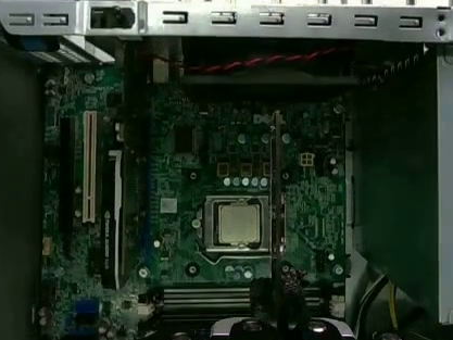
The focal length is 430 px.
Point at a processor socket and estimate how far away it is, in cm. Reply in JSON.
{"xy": [237, 219], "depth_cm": 34.4}
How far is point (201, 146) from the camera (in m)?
0.35
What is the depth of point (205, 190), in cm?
34.9
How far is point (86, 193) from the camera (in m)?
0.33
